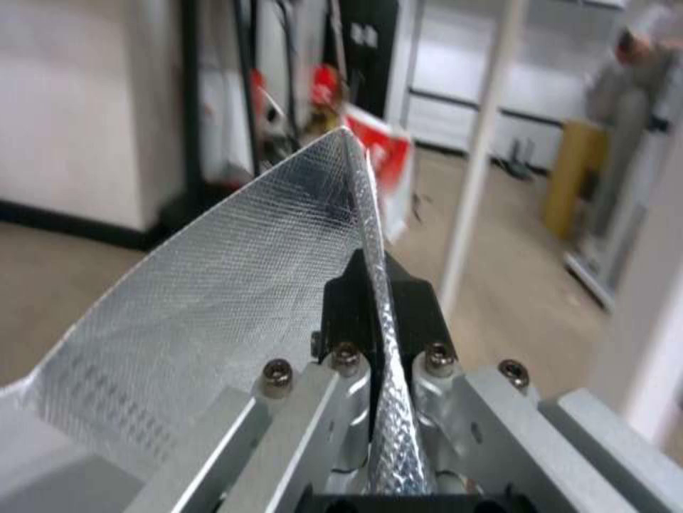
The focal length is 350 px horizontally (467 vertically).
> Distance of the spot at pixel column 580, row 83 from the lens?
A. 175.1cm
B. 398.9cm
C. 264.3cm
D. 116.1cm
C
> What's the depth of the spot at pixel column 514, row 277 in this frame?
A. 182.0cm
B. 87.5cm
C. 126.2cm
C
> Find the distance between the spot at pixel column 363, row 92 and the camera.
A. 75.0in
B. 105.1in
B
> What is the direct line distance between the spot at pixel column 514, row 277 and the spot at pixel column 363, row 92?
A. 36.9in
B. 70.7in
B
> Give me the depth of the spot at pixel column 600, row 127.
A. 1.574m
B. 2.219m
A
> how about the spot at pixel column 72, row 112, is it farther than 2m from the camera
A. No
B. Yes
A
